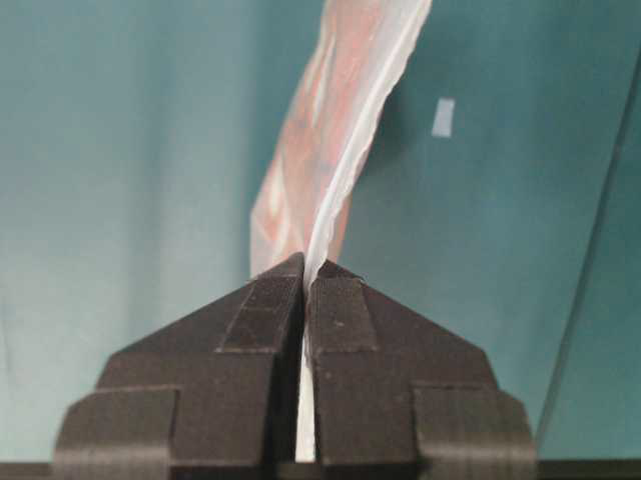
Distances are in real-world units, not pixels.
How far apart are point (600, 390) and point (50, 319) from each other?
0.32 meters

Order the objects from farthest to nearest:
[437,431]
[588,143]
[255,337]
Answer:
[588,143] > [255,337] > [437,431]

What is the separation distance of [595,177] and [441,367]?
0.28 meters

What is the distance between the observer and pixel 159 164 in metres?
0.35

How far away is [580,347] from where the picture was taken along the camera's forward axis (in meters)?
0.36

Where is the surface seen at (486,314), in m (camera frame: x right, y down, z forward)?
(0.094, 0.036, 0.359)

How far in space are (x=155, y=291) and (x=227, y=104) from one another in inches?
4.66

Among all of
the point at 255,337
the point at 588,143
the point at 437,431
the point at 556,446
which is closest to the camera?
the point at 437,431

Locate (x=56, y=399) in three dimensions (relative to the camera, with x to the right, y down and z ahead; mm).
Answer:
(-165, 95, 414)

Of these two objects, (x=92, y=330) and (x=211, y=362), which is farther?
(x=92, y=330)

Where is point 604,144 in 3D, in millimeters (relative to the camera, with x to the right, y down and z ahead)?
(142, -52, 320)

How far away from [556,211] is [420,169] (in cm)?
7.3

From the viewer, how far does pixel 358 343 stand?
9.5cm

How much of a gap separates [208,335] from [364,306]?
28mm

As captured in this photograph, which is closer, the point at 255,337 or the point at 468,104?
the point at 255,337

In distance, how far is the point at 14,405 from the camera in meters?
0.42

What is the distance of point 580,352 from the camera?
1.181ft

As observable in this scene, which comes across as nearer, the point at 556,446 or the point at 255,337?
the point at 255,337

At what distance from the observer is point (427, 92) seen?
321 mm

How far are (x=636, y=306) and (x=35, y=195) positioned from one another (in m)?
0.34

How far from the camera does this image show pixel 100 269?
378mm

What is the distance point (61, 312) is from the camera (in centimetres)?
39.1

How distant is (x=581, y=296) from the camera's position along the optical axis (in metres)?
0.35
